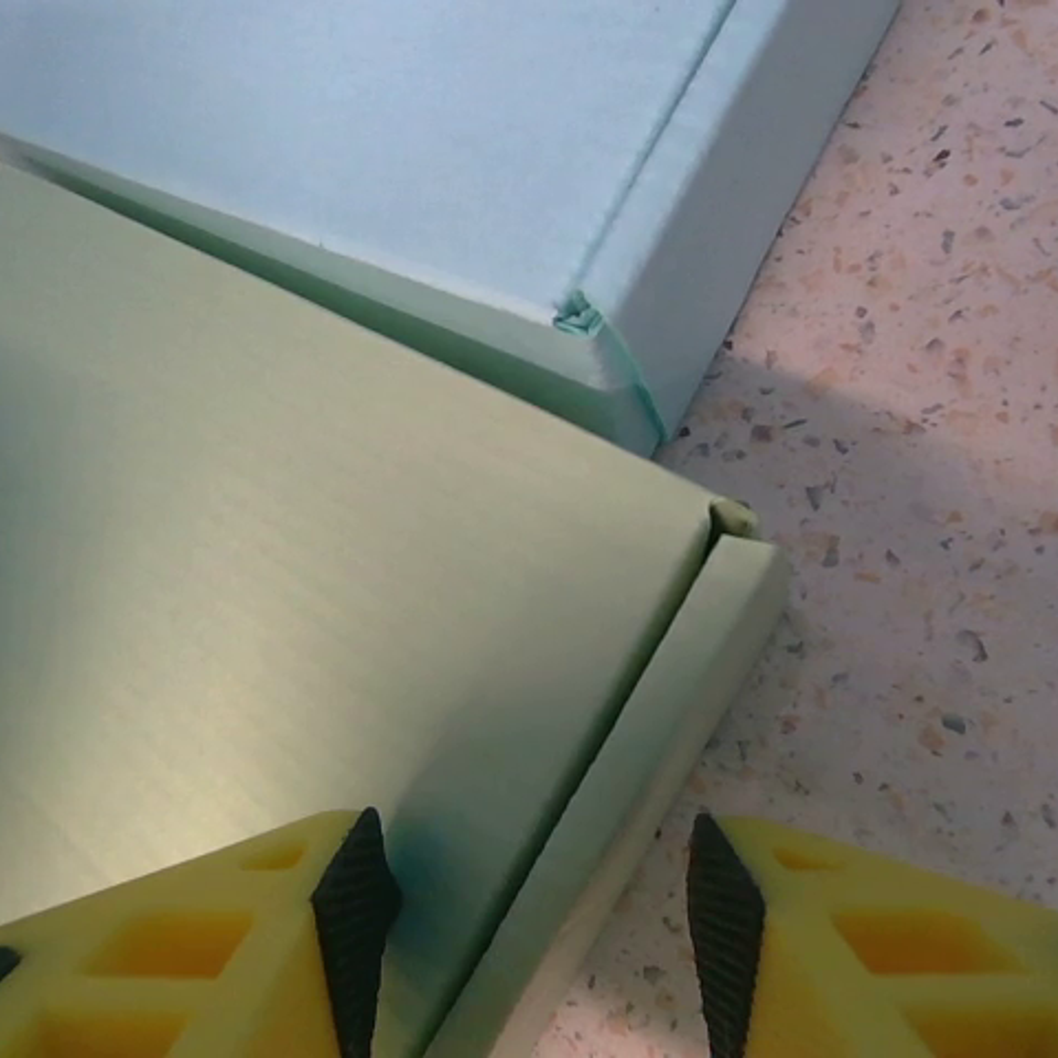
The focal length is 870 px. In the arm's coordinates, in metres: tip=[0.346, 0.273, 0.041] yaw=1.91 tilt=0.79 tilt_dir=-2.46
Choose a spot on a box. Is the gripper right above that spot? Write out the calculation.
Box: at (534, 188)
Spot straight below the gripper: (538, 858)
Error right in the picture ≈ 0.005 m
Error up in the picture ≈ 0.077 m
Picture right, in the arm's axes = (cos(yaw), sin(yaw)) = (cos(1.91), sin(1.91)) = (-0.333, 0.943)
Picture up, in the arm's axes = (-sin(yaw), cos(yaw)) = (-0.943, -0.333)
Move = error right * picture right + error up * picture up = 0.005 * (-0.333, 0.943) + 0.077 * (-0.943, -0.333) = (-0.074, -0.021) m
Target = tip + move = (0.346, 0.273) + (-0.074, -0.021) = (0.272, 0.252) m
Distance to move = sqrt((-0.074)^2 + (-0.021)^2) = 0.077 m
Lined up (within 0.02 m)? 0.077 >= 0.02, so no
